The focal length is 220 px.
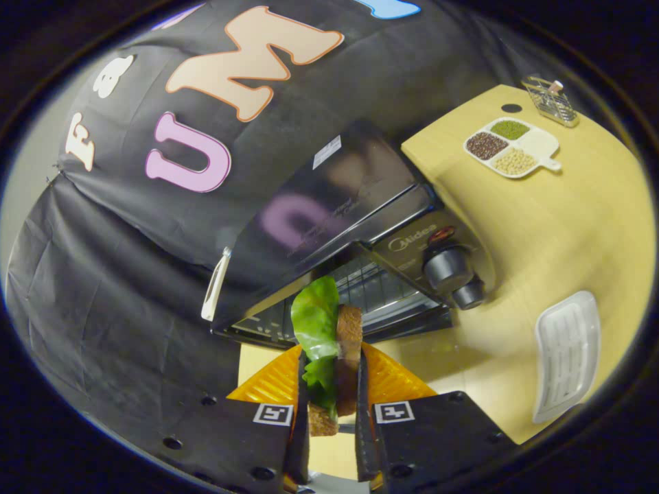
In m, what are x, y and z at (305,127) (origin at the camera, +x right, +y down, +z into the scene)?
(-0.063, -0.364, 0.515)

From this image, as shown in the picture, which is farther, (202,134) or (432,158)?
(202,134)

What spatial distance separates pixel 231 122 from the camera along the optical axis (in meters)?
0.479

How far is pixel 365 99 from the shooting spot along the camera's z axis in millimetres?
439

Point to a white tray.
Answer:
[566, 355]

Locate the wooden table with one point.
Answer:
(582,226)

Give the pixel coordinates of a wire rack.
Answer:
(550,100)

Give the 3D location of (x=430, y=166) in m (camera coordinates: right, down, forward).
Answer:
(0.203, -0.190, 0.398)

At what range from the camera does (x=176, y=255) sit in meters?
0.829

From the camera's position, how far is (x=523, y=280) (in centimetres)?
17.7

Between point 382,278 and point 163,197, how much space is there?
83.7 cm

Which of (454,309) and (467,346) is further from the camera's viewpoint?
(454,309)

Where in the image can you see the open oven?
[362,240]

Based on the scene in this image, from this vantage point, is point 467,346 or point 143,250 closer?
point 467,346

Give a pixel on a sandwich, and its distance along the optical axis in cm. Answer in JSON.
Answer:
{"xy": [334, 350], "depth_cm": 11.2}

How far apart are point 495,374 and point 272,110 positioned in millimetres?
713

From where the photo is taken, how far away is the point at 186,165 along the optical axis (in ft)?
1.898

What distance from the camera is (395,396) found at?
0.240 ft

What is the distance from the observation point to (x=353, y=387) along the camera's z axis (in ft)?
0.323

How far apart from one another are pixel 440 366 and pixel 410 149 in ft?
1.717

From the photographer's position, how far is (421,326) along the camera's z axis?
233 millimetres

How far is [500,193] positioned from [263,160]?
0.597m
